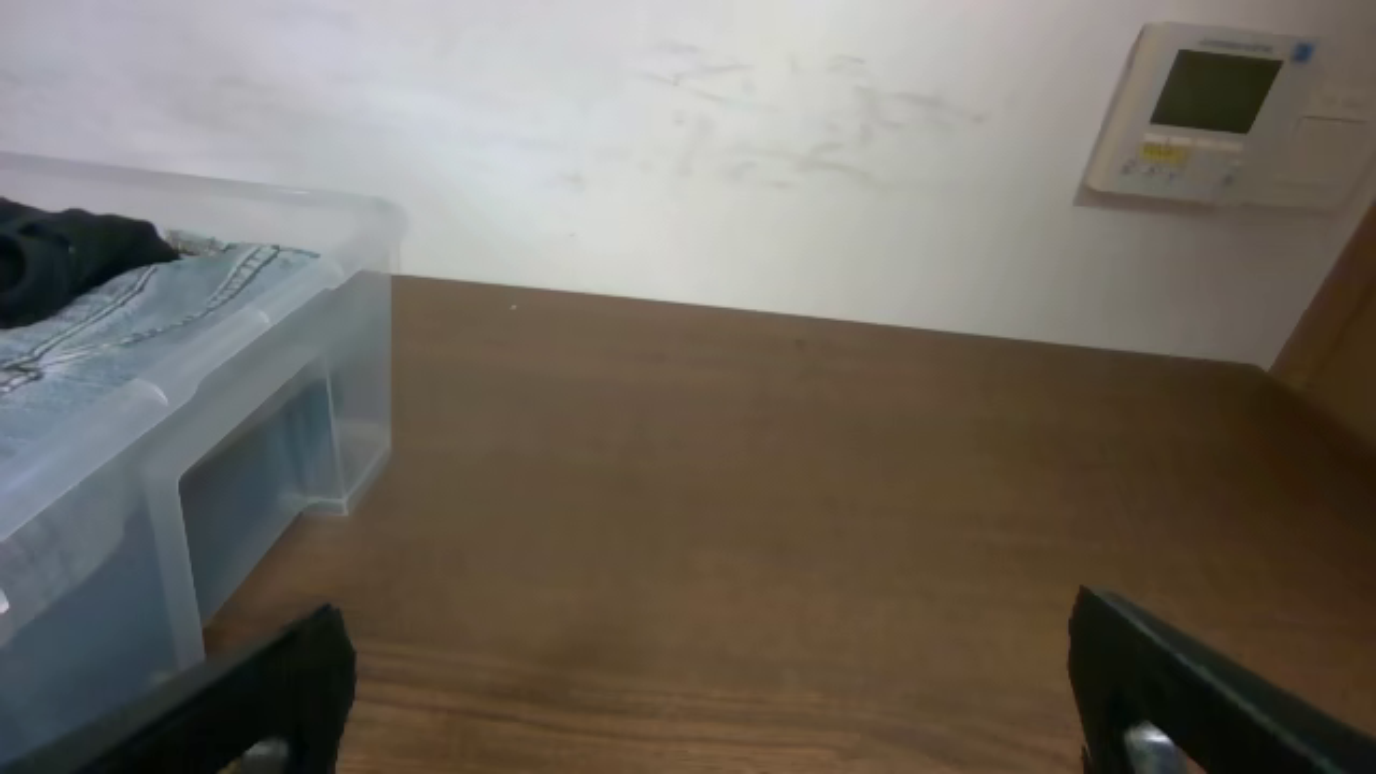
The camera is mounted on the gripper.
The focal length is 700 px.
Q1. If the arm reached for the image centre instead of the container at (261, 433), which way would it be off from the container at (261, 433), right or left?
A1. right

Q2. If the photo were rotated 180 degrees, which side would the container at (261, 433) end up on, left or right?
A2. right

